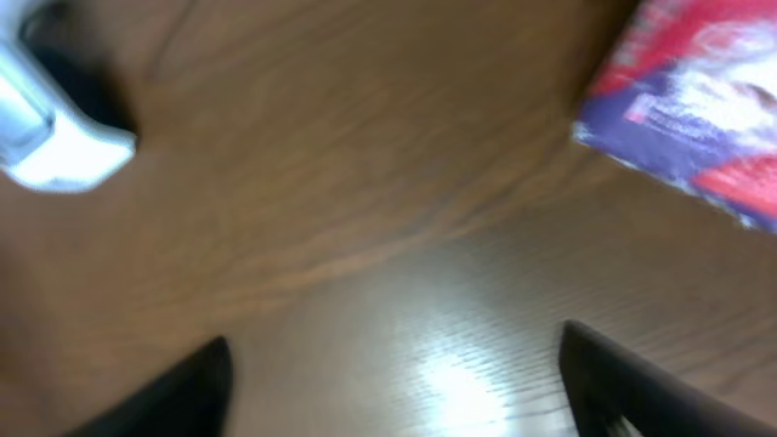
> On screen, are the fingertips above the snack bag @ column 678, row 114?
No.
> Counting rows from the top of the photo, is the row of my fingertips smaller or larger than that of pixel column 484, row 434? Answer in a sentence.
The row number is smaller for the fingertips.
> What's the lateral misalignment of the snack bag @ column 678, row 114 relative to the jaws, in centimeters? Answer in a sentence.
The sideways correction needed to align the end effector with the snack bag @ column 678, row 114 is 15.9cm right.
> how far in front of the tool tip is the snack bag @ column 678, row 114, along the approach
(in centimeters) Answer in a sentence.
In the gripper's forward direction, the gap from the tips to the snack bag @ column 678, row 114 measures 14.6cm.
